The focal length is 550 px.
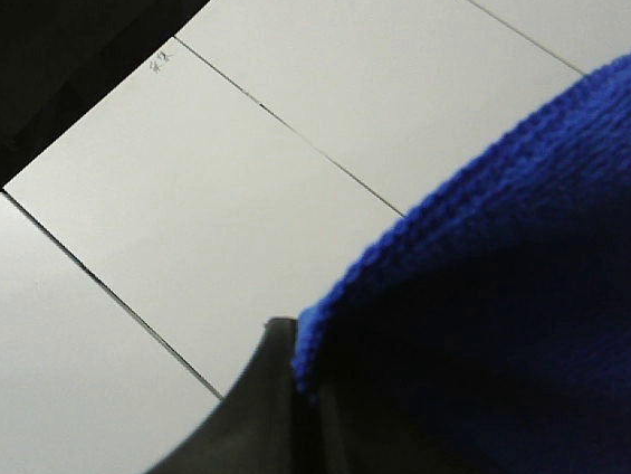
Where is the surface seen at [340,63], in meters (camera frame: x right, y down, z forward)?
(0.042, -0.296, 0.929)

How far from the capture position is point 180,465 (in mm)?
68

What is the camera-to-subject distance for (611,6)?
92.1 centimetres

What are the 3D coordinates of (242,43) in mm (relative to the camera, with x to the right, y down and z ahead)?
(-123, -329, 921)

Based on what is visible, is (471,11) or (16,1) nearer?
(471,11)

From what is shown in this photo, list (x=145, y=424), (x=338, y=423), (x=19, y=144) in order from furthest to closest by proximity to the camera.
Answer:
(x=19, y=144), (x=145, y=424), (x=338, y=423)

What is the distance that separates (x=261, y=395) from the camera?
0.281 feet

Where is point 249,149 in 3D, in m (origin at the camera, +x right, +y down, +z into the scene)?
(-0.110, -0.146, 0.910)

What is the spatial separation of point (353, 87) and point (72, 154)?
48.2 centimetres

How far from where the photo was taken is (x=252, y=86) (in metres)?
0.920

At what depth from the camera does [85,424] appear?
833mm

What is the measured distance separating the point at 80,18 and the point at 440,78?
5.392ft

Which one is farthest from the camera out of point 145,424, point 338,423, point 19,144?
point 19,144

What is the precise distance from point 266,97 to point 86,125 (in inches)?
11.90

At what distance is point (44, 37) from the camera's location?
2.019 m

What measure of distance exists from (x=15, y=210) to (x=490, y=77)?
0.812m

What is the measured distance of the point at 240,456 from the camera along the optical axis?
69 millimetres

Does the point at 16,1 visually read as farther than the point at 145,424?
Yes

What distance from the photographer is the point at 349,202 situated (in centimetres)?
90.6

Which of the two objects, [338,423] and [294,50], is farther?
[294,50]

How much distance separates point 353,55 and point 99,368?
0.649 meters

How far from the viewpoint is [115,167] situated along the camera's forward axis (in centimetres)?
89.9

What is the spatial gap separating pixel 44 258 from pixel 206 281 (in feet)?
0.848
